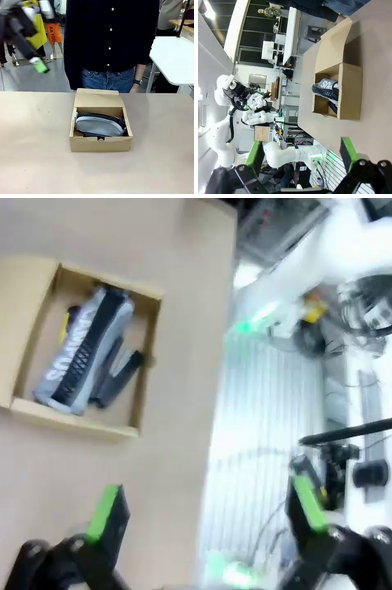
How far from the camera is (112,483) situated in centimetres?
44.2

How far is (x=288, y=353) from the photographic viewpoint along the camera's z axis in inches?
35.53

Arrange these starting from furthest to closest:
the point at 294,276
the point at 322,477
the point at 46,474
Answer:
the point at 322,477 → the point at 294,276 → the point at 46,474

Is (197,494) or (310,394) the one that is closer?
(197,494)

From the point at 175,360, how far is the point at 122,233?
308 millimetres

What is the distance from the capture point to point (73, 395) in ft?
1.146

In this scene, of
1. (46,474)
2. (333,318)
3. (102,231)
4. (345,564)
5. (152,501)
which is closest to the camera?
(345,564)

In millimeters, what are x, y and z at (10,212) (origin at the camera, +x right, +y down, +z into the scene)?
(-382, -384, 446)

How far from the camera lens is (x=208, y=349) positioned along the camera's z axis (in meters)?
0.590

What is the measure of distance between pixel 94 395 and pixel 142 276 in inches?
10.64

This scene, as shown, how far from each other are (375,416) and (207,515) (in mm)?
673

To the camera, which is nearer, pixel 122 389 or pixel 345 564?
pixel 345 564

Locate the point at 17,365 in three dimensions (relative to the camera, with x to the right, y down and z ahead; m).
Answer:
(-0.231, -0.037, 0.334)

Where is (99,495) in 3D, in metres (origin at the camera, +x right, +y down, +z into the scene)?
(-0.149, 0.159, 0.426)

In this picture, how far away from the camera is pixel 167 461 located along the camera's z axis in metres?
0.496

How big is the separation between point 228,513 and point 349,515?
0.383 meters

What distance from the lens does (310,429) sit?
2.889ft

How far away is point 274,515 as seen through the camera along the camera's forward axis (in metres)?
0.731

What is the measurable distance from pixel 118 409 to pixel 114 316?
0.156 m

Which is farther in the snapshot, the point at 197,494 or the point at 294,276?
the point at 294,276

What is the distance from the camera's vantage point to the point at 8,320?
0.343 m

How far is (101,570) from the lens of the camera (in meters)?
0.081

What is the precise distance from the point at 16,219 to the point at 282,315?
28.14 inches
